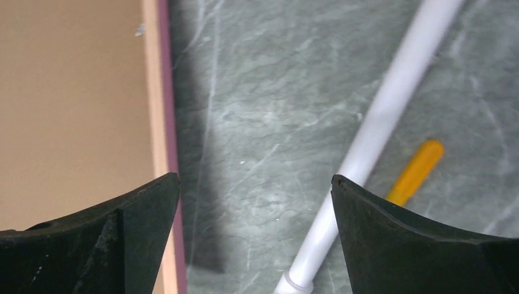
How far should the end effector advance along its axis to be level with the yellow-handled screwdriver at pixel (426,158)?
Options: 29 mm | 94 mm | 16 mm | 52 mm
52 mm
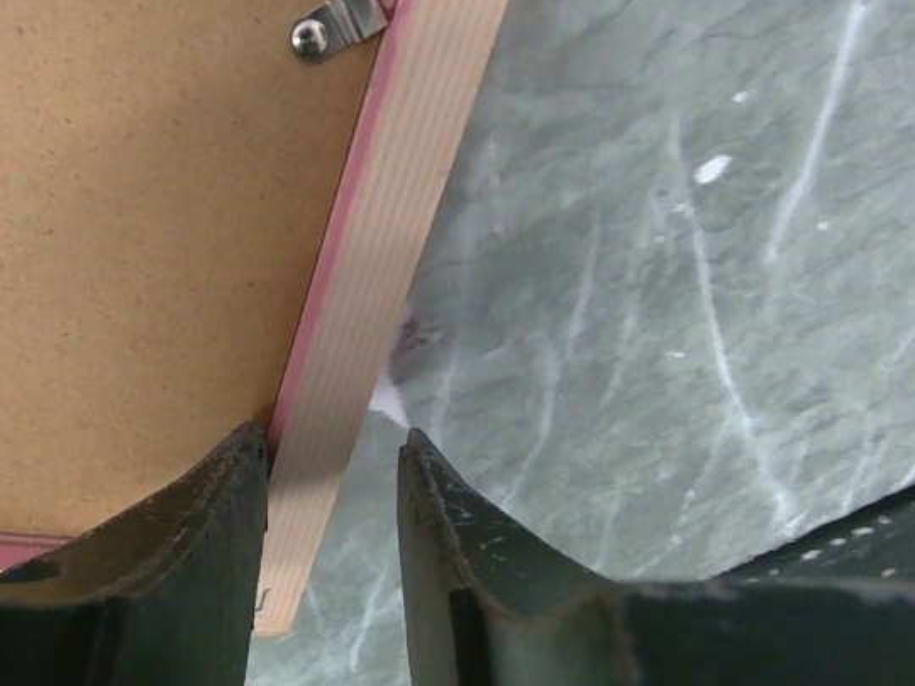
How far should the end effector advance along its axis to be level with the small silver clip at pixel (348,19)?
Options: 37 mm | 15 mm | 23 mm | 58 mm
37 mm
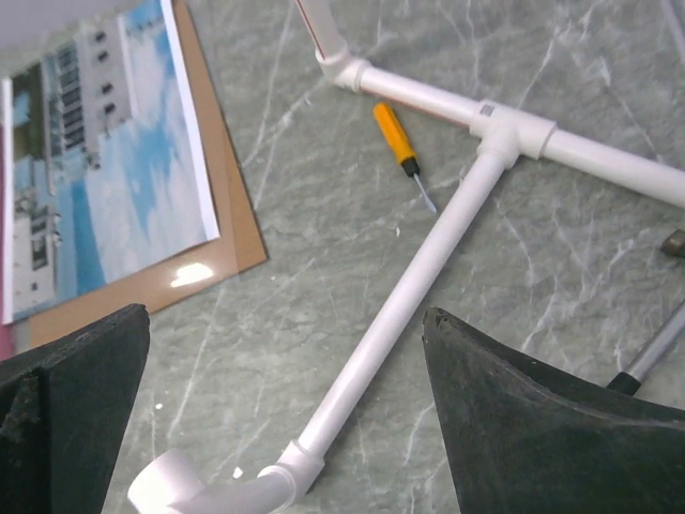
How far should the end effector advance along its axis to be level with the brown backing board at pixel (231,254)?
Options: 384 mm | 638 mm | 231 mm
231 mm
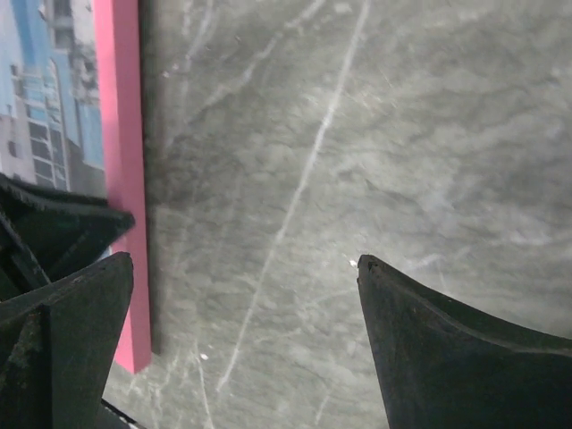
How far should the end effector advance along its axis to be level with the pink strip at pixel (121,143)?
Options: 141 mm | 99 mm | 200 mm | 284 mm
141 mm
